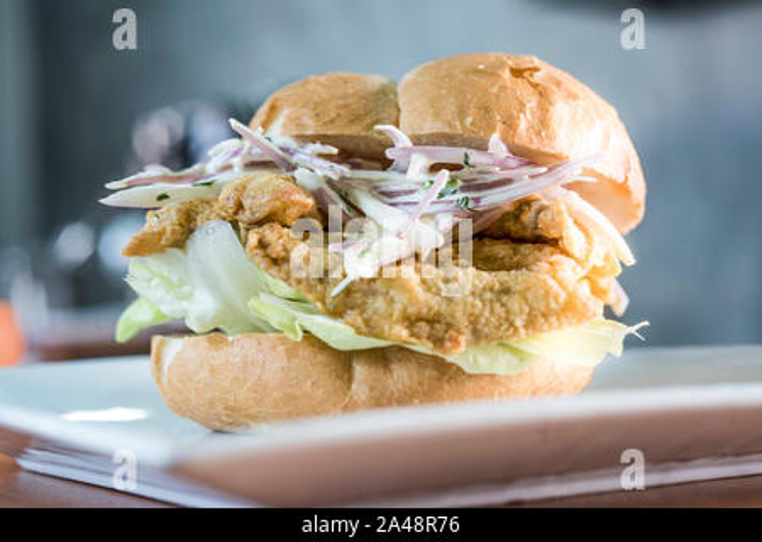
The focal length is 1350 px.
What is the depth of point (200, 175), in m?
0.332
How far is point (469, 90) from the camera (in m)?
0.314
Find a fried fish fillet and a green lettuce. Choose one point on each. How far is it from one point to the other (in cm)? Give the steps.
Fried fish fillet: pixel (415, 292), depth ≈ 29.4 cm
Green lettuce: pixel (290, 314), depth ≈ 30.3 cm
Offset in the image plane ≈ 2.8 cm
Depth offset = 30.3 − 29.4 = 0.9 cm
Distance = √(offset in the image plane² + depth offset²) = √(2.8² + 0.9²) = 2.9 cm
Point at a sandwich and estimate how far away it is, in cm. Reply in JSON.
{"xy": [392, 243], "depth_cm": 30.0}
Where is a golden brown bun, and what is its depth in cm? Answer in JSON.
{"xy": [322, 378], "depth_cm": 30.2}
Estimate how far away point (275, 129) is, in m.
0.331
